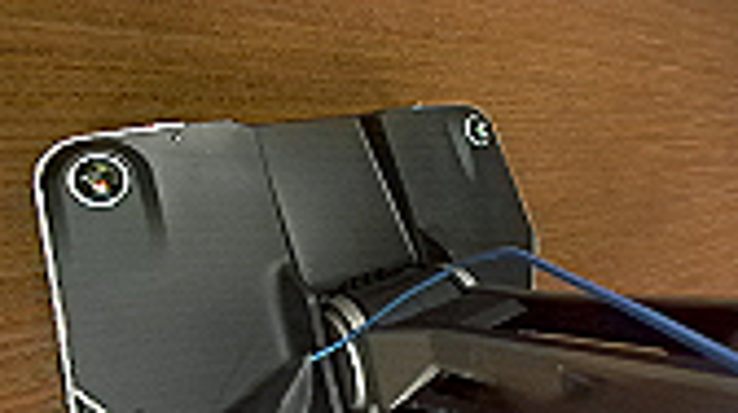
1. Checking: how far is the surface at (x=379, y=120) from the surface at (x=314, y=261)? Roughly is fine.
233 mm.
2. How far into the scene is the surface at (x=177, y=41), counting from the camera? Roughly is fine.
703 mm.
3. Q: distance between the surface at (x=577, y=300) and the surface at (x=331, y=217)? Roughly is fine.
317 mm.
